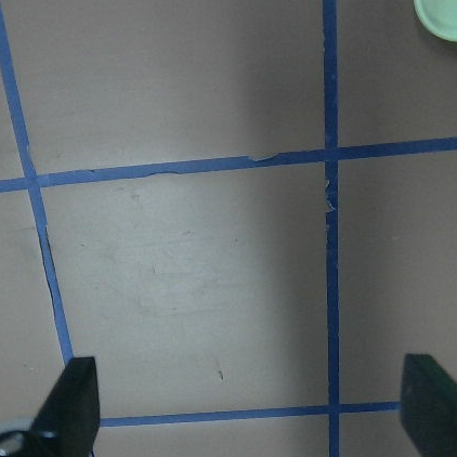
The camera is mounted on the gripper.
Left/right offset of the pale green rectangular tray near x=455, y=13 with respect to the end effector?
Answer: right: 15.6 cm
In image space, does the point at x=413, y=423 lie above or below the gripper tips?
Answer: below
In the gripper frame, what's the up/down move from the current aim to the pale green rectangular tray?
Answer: up: 15.8 cm
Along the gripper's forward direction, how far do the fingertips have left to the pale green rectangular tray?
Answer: about 24.1 cm
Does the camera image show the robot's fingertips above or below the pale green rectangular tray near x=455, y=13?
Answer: below
